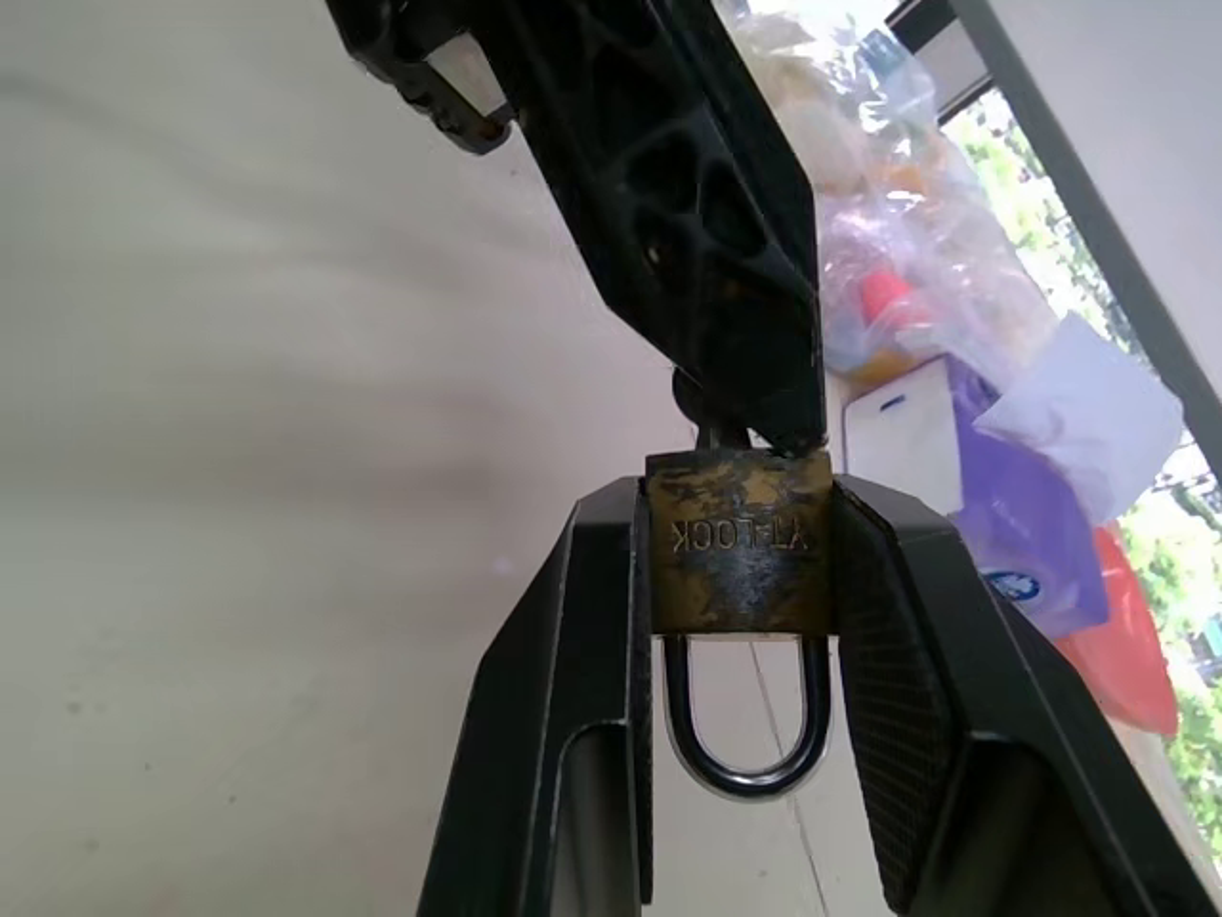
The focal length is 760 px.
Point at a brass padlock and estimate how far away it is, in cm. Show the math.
Position in the image: (739, 516)
Endpoints: (738, 449), (738, 633)
Apparent span = 633 - 449 = 184 px
Real span ≈ 2.2 cm
Depth = focal length * real span / apparent span = 760 * 2.2 / 184 = 9.1 cm
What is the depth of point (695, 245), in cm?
9.2
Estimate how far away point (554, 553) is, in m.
0.08
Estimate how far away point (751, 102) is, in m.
0.09
